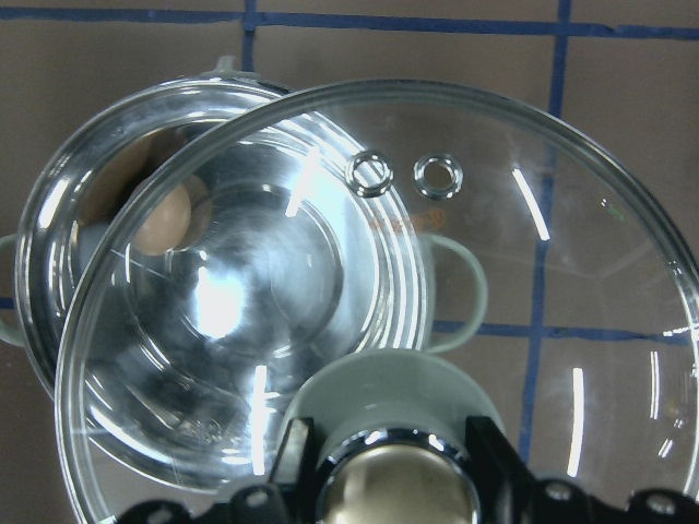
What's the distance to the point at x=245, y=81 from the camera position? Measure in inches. Around 11.3 inches.
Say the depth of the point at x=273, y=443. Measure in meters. Around 0.265 meters.
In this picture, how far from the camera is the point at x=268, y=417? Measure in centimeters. Around 27.0 centimeters.
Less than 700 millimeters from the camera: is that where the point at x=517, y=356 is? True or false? True.
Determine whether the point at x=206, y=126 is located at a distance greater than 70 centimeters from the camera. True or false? False.
